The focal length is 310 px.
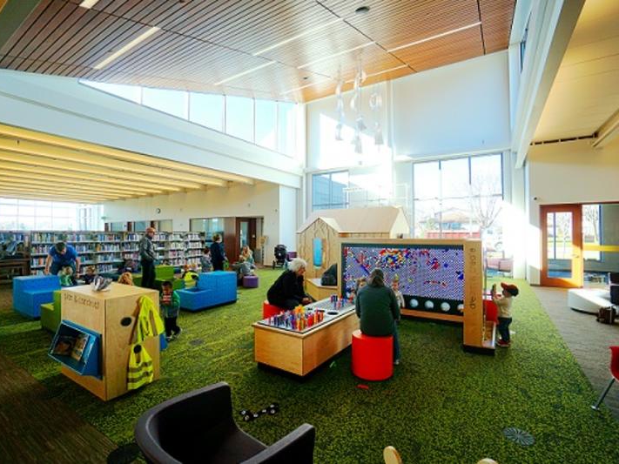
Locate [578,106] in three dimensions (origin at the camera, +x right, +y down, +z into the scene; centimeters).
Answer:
(550, -257, 654)

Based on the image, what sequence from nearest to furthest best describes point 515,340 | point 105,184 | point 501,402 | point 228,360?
point 501,402
point 228,360
point 515,340
point 105,184

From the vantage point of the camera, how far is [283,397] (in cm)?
301

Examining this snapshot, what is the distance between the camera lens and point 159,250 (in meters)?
11.5

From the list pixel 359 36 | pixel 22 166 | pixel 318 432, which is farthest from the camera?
pixel 22 166

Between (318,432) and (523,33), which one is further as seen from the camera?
(523,33)

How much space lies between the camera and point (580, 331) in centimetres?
512

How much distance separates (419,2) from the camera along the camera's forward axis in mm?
6274

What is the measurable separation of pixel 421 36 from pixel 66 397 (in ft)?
33.0

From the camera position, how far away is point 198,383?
324cm

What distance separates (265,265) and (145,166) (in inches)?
265

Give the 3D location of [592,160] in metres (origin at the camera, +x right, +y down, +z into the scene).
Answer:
(7.77, -1.97, 8.80)

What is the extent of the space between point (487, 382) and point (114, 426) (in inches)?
143

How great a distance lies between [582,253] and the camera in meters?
8.98

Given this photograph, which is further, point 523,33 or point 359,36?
point 523,33

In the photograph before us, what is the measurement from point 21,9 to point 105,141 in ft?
20.7

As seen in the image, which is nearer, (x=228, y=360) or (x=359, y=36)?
(x=228, y=360)

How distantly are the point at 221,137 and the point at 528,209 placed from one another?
1052 cm

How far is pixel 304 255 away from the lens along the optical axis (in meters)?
10.0

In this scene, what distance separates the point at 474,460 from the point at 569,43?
5021 mm

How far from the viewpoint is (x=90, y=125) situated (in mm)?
7523

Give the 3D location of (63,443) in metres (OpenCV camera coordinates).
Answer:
(-1.92, 1.65, 2.34)

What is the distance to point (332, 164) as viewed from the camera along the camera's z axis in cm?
1484
